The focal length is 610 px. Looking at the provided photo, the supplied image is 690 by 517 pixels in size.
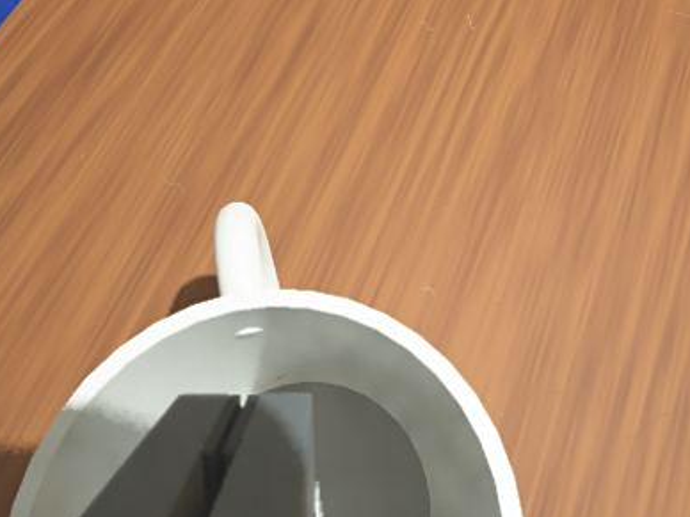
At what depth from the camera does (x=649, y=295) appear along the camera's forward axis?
0.225 m

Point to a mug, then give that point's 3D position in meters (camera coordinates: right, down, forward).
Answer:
(349, 423), at (0.002, 0.055, 0.207)

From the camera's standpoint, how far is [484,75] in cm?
25.8

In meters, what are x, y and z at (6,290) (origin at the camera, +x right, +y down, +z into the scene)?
(-0.121, 0.011, 0.228)

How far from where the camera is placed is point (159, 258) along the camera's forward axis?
0.231 m

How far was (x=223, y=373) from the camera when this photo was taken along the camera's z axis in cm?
16.1

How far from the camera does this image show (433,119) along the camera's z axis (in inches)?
9.86

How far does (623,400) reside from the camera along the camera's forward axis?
213 millimetres

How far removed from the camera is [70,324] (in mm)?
223

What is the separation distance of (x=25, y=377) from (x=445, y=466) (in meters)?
0.148

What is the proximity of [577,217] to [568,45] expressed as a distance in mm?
84

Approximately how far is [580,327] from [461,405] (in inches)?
5.05

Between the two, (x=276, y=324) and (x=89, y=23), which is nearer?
(x=276, y=324)

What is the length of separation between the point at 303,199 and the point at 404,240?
0.140 feet

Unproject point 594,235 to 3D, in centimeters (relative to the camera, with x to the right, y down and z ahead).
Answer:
(9.7, -0.9, 23.3)

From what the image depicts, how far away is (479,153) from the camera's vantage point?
24.5cm
